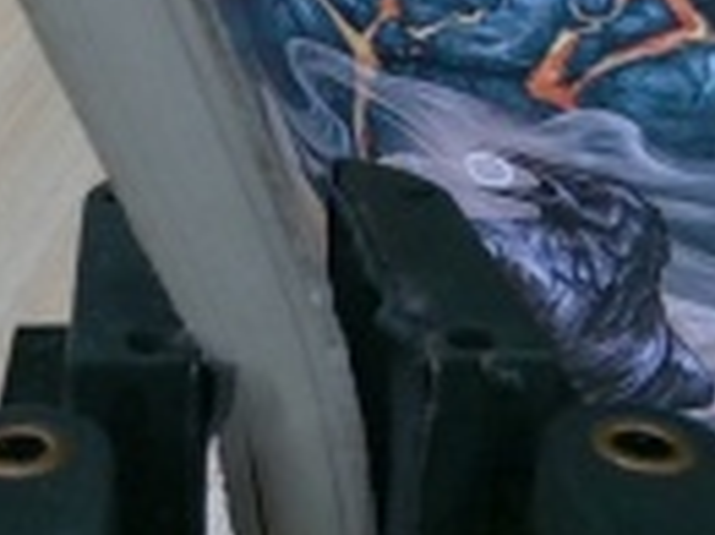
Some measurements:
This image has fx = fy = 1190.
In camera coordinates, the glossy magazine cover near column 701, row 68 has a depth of 20.2cm.
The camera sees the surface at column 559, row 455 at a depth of 7.4cm.
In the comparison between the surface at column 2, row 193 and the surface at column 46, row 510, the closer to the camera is the surface at column 46, row 510.
